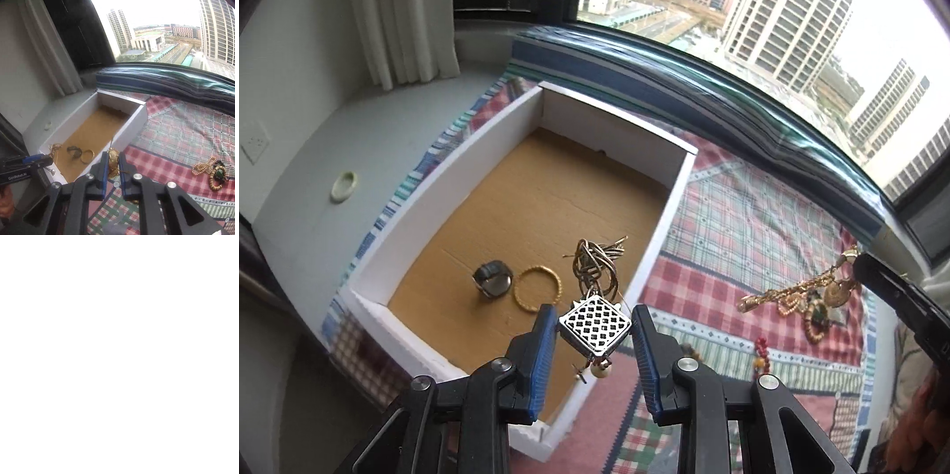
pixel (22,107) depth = 79 cm
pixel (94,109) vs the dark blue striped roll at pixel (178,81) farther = pixel (94,109)
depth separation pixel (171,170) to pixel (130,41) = 30 cm
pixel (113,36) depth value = 65 cm
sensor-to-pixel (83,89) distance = 93 cm
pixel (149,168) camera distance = 35 cm
